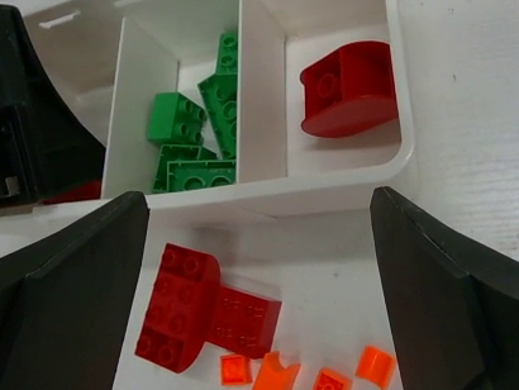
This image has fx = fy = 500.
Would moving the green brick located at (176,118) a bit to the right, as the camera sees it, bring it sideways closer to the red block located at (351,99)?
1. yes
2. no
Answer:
1
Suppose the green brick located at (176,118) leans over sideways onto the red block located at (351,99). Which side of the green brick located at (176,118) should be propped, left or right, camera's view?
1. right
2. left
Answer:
1
